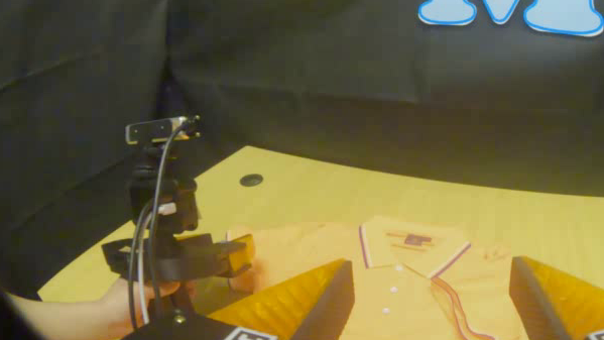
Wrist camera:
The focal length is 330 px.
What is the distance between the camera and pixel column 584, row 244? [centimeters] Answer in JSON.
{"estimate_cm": 34.5}
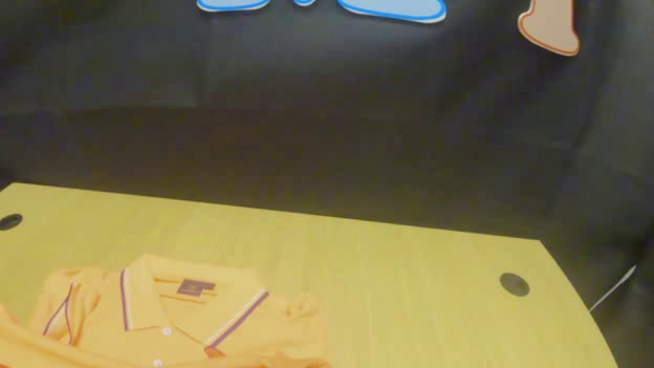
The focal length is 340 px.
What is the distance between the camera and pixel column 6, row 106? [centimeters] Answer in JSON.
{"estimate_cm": 43.3}
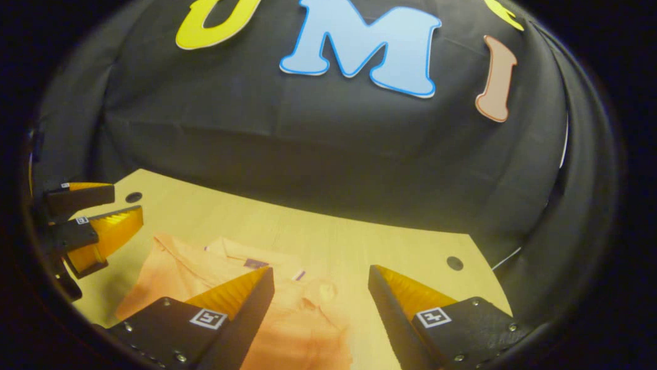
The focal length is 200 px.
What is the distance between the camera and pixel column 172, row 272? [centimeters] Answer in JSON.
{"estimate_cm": 20.3}
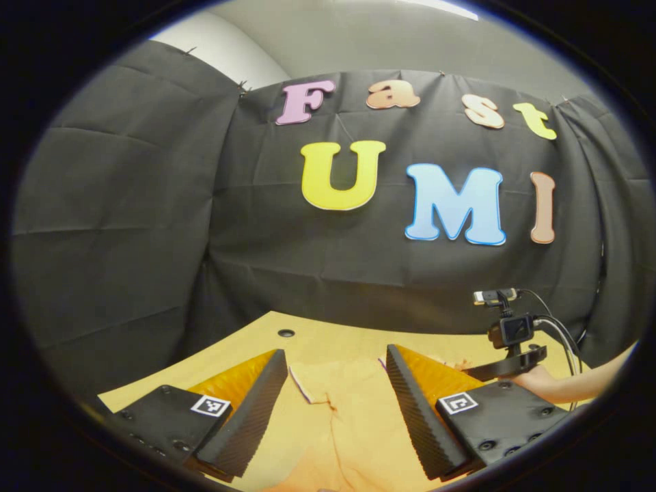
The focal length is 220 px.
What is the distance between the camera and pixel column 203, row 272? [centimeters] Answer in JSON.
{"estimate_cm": 107.0}
